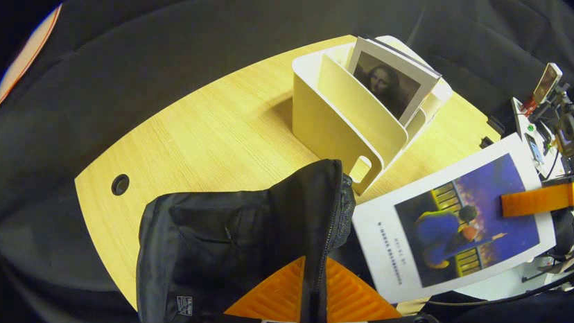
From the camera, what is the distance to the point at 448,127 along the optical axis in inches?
20.81

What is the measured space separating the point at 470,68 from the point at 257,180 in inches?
46.51

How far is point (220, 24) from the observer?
40.9 cm

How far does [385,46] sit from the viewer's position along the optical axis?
0.31 m

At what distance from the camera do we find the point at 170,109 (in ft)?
1.79

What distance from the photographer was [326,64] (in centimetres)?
37.7

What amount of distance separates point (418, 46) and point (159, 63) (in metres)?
0.96

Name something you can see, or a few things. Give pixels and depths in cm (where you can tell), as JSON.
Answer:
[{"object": "zipper", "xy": [229, 232], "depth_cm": 31.5}, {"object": "blue painted cover", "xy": [455, 227]}, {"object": "dark portrait cover", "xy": [392, 80], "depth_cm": 33.0}]

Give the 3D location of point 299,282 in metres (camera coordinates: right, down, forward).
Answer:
(0.005, 0.072, 0.101)

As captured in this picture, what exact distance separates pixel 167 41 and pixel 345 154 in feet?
1.52

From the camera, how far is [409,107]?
1.094 ft

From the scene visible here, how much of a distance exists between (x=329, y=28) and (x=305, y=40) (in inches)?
4.36

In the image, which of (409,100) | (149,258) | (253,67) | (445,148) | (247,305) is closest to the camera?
(247,305)

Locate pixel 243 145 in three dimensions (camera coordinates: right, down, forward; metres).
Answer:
(-0.095, -0.041, 0.475)

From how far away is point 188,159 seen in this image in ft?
1.51

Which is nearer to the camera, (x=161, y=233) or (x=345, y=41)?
(x=161, y=233)

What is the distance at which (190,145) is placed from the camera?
479mm

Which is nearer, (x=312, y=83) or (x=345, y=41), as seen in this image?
(x=312, y=83)
